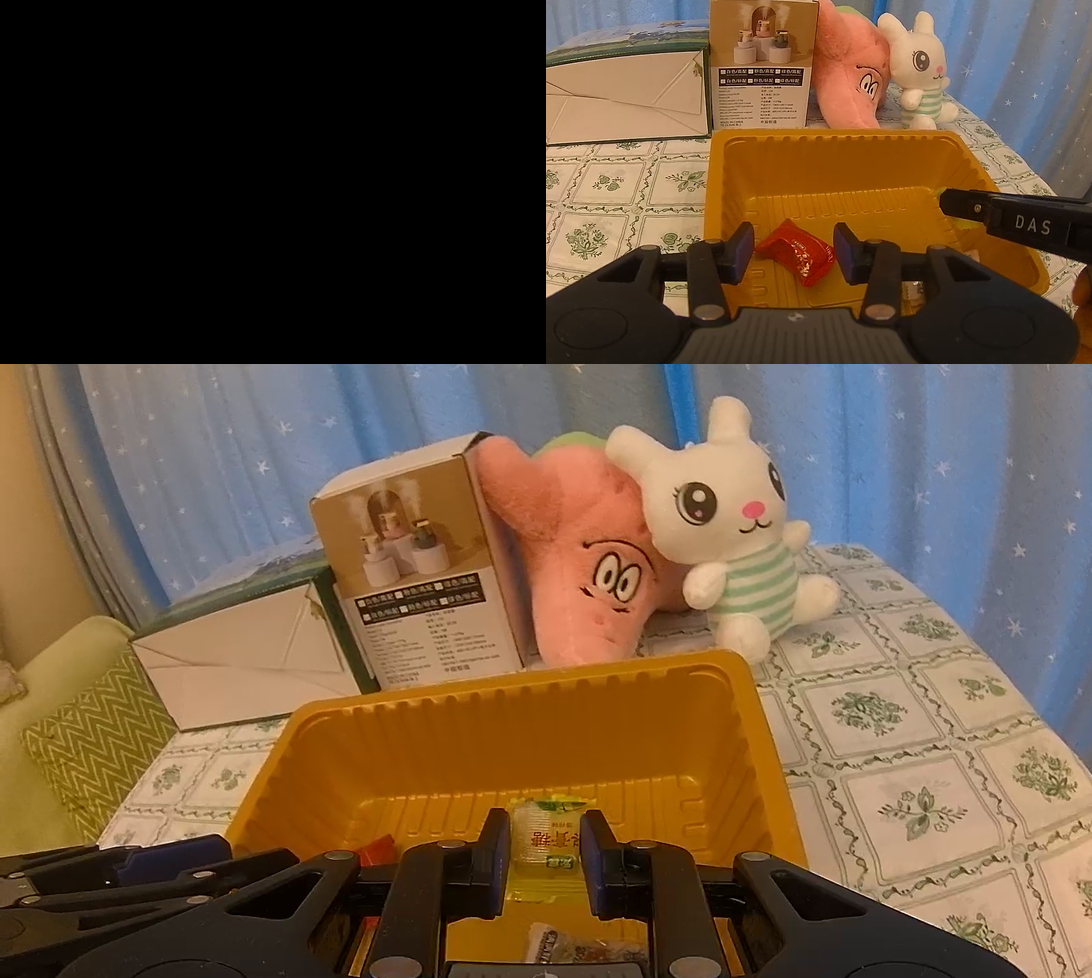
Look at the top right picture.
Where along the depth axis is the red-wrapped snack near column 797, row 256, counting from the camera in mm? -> Estimated at 216 mm.
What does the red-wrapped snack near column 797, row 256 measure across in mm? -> It's about 34 mm across.
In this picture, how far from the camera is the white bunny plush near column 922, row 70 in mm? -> I'd estimate 373 mm.
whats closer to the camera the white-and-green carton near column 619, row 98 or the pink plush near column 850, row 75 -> The white-and-green carton is nearer the lens.
